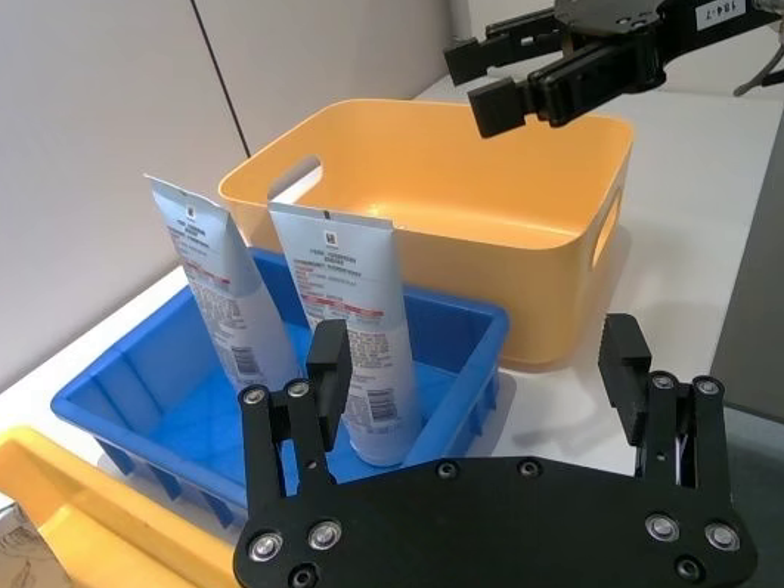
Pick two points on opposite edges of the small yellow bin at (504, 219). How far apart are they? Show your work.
Actual size: about 31.2 cm
Edges: (224, 180), (607, 250)
Size in the image = sqrt((607 - 224)^2 + (250 - 180)^2) = 389 px
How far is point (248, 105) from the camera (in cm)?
61.4
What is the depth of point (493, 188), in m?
0.580
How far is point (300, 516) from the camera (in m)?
0.111
